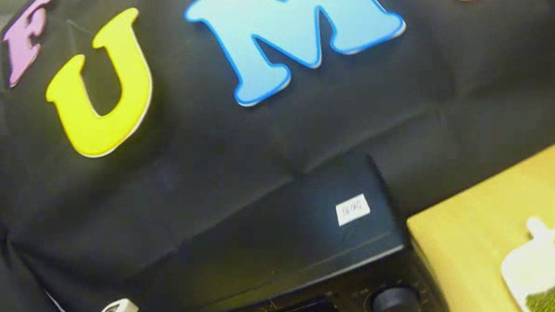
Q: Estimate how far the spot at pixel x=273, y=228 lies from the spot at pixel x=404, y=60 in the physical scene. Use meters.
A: Close to 0.381 m.
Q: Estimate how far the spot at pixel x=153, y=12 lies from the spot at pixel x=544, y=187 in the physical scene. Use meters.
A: Close to 0.809 m.
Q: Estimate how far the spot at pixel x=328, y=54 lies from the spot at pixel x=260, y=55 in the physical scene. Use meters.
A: Close to 0.118 m.
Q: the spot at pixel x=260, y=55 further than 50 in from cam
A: No.
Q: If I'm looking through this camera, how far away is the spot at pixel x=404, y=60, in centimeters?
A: It's about 45.8 cm away.
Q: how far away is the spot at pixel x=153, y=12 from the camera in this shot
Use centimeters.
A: The depth is 51.5 cm.
